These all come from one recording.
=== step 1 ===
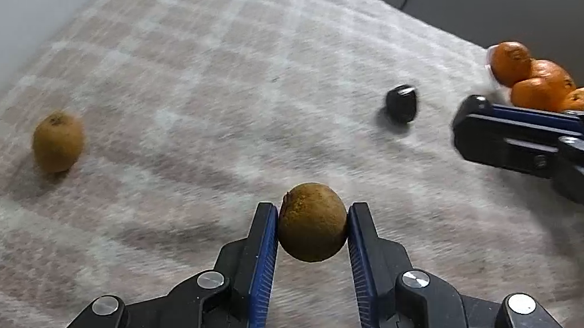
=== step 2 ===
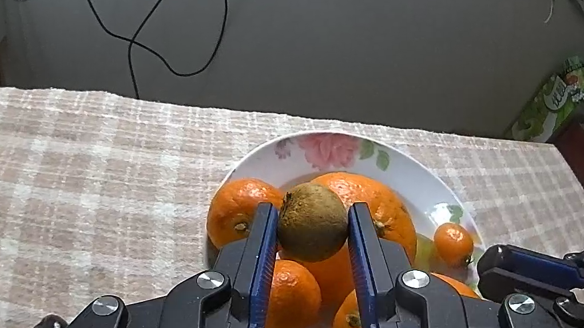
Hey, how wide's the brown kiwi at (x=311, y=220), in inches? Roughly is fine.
1 inch
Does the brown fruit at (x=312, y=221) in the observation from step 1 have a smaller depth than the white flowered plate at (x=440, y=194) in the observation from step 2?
Yes
